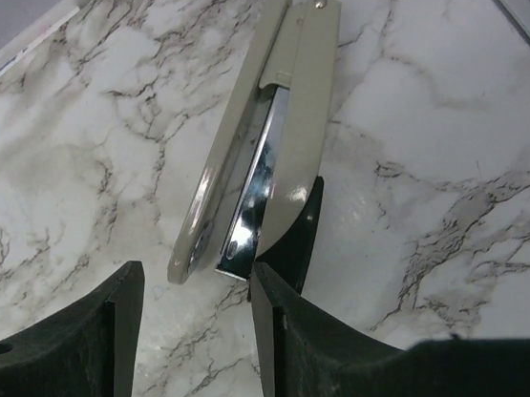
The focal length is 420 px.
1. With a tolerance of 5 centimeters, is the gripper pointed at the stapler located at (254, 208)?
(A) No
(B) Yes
(B)
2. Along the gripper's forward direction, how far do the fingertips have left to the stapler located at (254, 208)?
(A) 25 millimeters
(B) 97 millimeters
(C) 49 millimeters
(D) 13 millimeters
(C)
